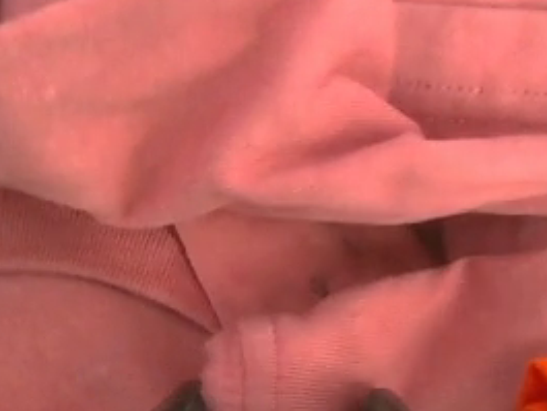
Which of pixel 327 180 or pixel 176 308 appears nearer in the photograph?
pixel 327 180

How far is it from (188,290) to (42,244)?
3.1 cm

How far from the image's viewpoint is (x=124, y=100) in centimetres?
13.9

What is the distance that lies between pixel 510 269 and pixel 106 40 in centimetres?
8.2

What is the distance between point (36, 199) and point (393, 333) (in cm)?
7.5

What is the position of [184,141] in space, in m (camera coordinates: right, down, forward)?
(-0.015, -0.011, 0.142)

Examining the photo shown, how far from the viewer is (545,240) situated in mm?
158

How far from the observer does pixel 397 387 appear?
14.4cm

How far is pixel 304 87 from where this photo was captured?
0.14 meters

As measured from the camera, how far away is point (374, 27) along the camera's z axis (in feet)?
0.47

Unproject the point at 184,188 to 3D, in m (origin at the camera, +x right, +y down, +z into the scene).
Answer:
(-0.015, -0.003, 0.141)

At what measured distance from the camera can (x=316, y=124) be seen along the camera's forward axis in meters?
0.14

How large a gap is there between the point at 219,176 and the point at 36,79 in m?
0.03

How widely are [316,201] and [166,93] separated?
0.03 meters

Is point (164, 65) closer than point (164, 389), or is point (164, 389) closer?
point (164, 65)

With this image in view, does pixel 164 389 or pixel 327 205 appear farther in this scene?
pixel 164 389

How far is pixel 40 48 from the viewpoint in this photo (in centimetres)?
12.9

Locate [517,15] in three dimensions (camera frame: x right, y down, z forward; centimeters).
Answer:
(4.5, -3.5, 15.3)

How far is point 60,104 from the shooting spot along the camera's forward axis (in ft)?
0.44

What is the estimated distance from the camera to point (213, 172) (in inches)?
5.39

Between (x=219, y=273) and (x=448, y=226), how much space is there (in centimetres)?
4.8
